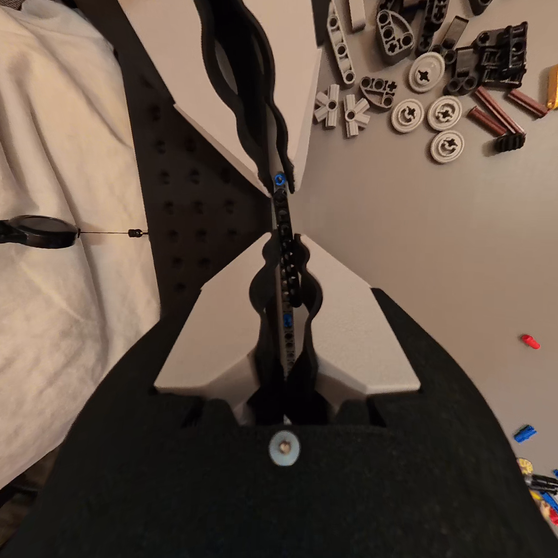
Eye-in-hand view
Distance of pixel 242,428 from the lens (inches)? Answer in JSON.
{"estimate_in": 2.2}

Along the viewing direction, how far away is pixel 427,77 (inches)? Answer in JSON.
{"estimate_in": 5.7}

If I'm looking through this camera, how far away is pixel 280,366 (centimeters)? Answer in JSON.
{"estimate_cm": 10.3}

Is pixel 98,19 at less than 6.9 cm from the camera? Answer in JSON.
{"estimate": false}

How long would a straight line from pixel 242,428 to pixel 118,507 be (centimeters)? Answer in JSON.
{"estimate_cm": 2.2}

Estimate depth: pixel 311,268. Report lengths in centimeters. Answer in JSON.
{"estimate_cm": 10.5}

